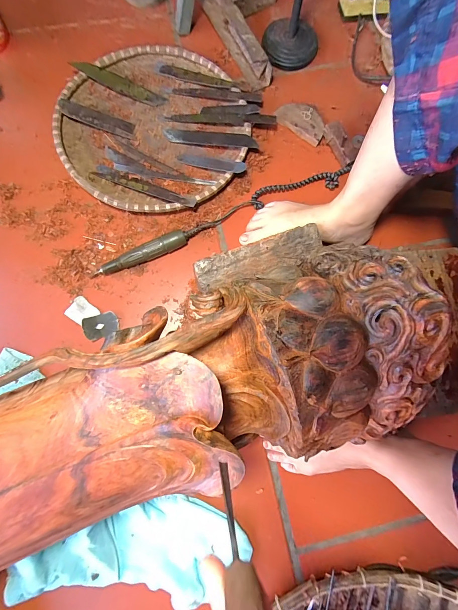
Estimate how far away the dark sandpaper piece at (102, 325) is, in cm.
45.4
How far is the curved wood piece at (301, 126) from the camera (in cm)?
53.4
